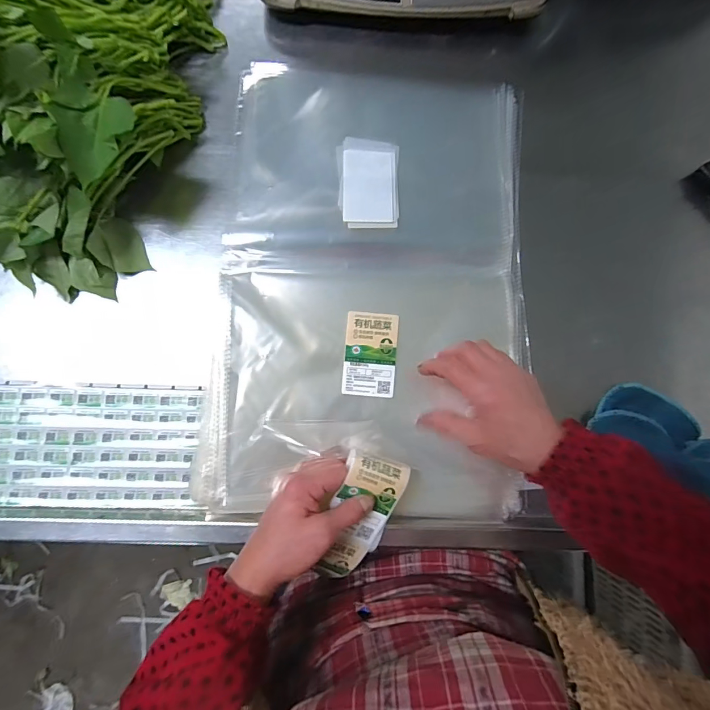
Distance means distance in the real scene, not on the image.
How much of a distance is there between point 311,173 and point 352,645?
1.574ft

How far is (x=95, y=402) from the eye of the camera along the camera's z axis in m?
0.42

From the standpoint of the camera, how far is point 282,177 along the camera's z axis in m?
0.46

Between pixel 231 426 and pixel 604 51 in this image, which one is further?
pixel 604 51

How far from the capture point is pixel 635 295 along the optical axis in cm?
50.9

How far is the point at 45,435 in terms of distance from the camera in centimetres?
41.0

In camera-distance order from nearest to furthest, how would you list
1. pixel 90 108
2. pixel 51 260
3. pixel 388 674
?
pixel 388 674 < pixel 90 108 < pixel 51 260

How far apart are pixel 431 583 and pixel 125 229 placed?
20.07 inches

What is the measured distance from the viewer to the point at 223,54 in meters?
0.48

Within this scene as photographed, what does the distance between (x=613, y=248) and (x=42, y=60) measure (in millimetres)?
638

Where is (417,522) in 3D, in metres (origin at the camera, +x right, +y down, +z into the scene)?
(0.064, 0.172, 0.408)

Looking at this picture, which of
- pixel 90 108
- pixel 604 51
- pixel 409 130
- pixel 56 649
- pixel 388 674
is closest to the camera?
pixel 388 674

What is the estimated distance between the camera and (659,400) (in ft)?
1.44

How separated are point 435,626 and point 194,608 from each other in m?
0.20

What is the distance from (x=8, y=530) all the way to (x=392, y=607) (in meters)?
0.37

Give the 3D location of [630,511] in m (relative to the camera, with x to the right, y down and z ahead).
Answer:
(0.197, 0.112, 0.285)

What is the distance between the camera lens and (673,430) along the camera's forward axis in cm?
42.0

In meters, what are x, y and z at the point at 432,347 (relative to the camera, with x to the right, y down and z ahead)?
(0.085, -0.008, 0.435)

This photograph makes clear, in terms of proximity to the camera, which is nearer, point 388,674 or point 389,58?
point 388,674

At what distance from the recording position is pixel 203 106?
0.47 meters

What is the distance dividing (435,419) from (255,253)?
0.26m

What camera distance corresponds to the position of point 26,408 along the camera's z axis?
41.4 centimetres
